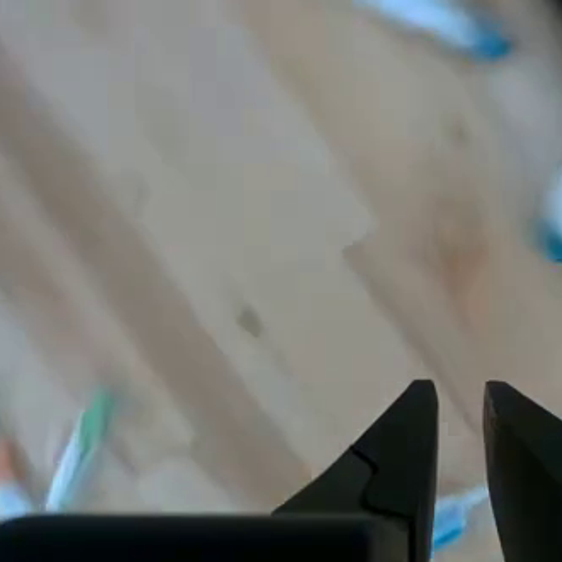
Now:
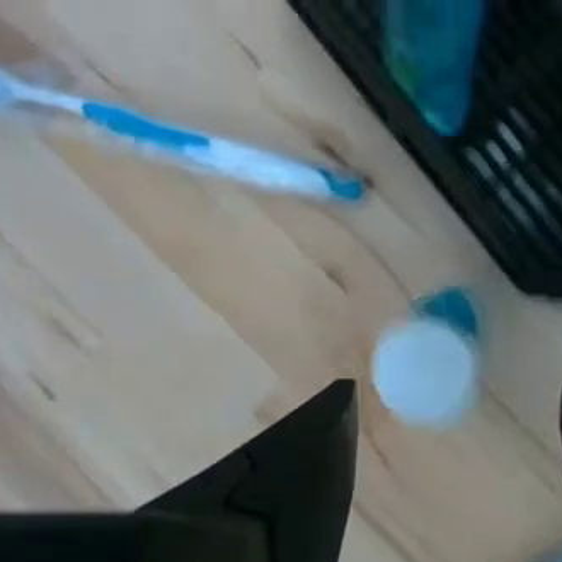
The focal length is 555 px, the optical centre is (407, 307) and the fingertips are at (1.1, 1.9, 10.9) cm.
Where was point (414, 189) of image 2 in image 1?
[551, 68]
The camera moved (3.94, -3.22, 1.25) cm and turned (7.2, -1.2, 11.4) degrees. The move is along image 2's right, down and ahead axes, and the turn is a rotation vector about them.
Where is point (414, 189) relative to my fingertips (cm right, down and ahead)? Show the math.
Same point in image 1: (551, 68)
Lens distortion: small
With the camera's turn undone = (551, 68) rotated by (-7.2, 1.2, -11.4) degrees = (515, 122)
Disparity in x = 515 - 414 = 101 px
Pixels from centre = 515 - 407 = 108 px
Depth = (focal length · move right - pixels from centre · move ahead) / disparity = (555 · 3.94 - 108 · 1.25) / 101 = (2186.7 - 135) / 101 = 2051.7 / 101 = 20.3 cm
Right of the camera = (x - centre x) · depth / focal length = (414 - 407) · 20.3 / 555 = 0.3 cm
Down from the camera = (y - centre y) · depth / focal length = (189 - 307) · 20.3 / 555 = -4.3 cm
From the fingertips = (right, down, depth) - fingertips = (0.3, -4.3, 20.3) - (1.1, 1.9, 10.9) = (-0.8, -6.2, 9.4) cm
Is that point where the fingertips would close? no
